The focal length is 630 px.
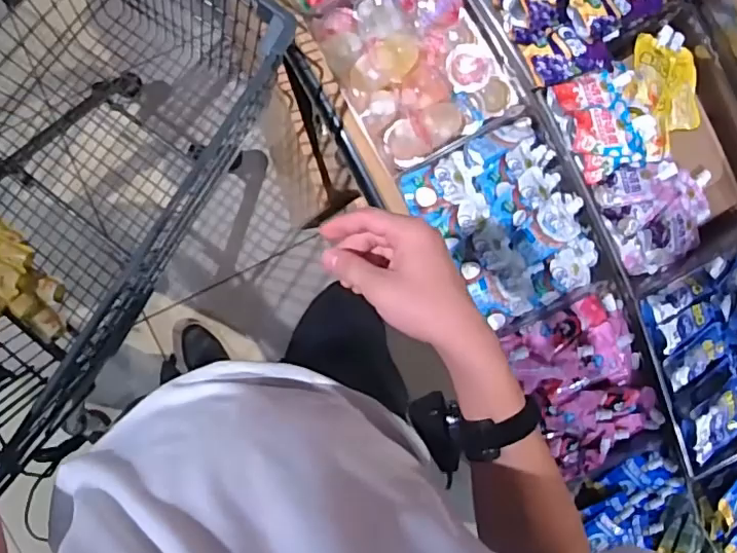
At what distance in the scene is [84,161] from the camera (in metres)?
1.04

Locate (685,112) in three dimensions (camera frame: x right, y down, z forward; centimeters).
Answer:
(44.6, -20.1, 76.7)

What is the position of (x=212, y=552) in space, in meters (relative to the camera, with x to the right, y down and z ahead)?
(-0.075, 0.150, 0.309)

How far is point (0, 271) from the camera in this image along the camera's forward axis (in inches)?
37.31

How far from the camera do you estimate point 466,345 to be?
479 mm

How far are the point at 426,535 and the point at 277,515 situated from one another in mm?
86

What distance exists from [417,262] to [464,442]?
154 mm

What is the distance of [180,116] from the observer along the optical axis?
137.2 centimetres

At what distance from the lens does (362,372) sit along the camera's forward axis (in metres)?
0.73

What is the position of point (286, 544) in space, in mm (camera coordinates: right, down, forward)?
(-37, 146, 321)

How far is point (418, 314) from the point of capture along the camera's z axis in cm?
48.5

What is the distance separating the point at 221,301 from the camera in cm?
145.0

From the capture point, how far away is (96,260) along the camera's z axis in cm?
104.5

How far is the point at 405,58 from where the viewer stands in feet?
2.94
